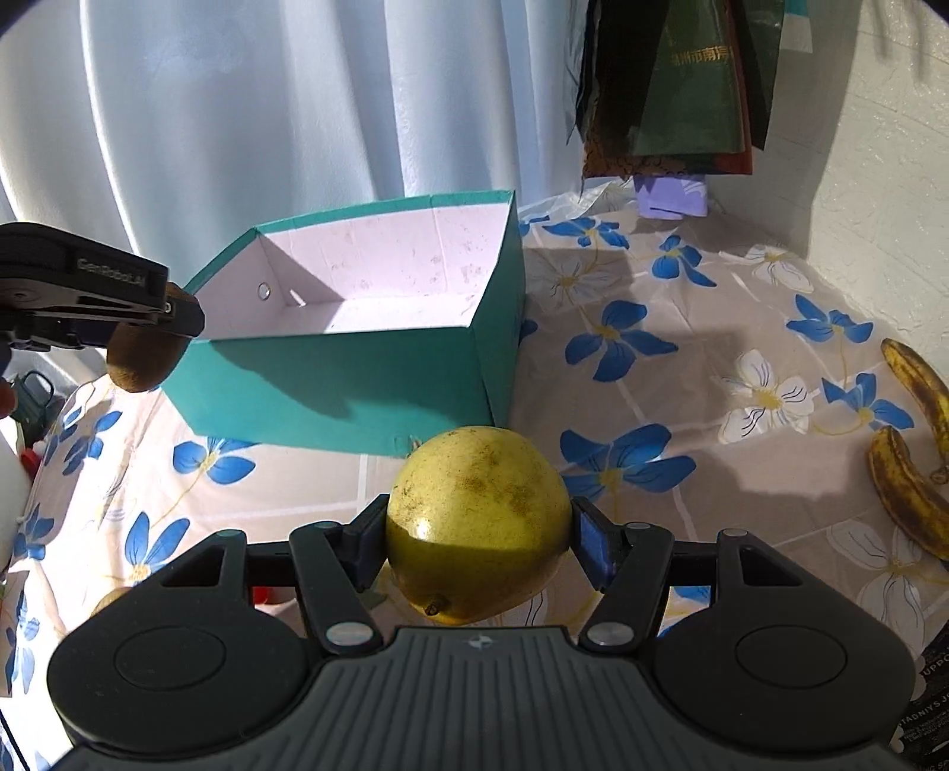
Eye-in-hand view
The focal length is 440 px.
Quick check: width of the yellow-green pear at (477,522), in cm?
5.2 cm.

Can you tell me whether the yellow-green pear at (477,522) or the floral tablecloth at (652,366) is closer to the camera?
The yellow-green pear.

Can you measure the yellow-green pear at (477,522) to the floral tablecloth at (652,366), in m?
0.271 m.

